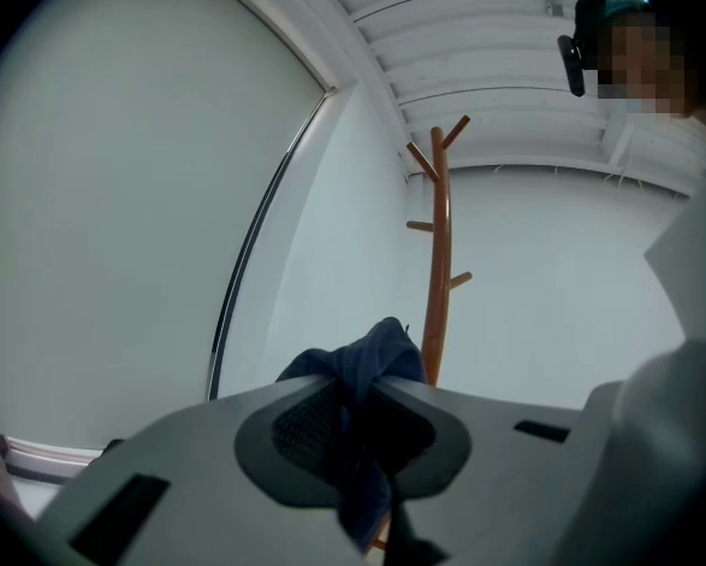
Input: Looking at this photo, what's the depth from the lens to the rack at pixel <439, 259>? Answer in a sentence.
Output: It's roughly 0.276 meters from the lens.
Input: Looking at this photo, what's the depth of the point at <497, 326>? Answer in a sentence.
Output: It's roughly 0.961 meters from the lens.
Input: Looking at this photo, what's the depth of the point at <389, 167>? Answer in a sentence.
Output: It's roughly 1.120 meters from the lens.
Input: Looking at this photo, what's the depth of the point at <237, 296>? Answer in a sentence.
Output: It's roughly 0.585 meters from the lens.
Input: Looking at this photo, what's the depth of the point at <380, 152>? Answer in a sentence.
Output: It's roughly 0.998 meters from the lens.
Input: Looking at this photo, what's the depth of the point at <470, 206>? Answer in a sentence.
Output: It's roughly 1.219 meters from the lens.
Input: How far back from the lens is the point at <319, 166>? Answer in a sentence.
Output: It's about 0.569 meters away.
